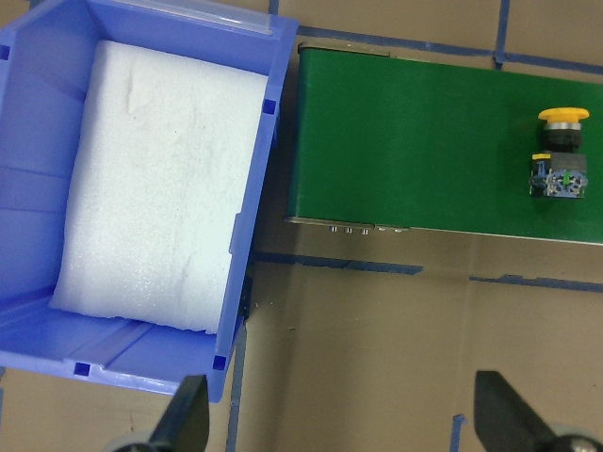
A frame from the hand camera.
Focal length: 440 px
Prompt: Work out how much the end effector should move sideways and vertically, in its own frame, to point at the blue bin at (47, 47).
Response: 217 mm to the left / 178 mm up

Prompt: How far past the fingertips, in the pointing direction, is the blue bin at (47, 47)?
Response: approximately 204 mm

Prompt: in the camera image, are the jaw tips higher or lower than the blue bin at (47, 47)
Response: lower

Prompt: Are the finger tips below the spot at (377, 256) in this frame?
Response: yes

